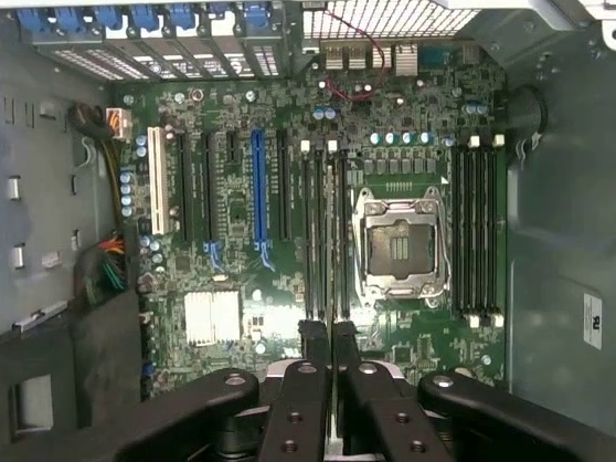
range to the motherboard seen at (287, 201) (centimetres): 36.2
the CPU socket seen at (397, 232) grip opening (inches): 3.0
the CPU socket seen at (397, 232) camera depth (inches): 14.5
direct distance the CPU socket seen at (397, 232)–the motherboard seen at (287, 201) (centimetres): 9.6
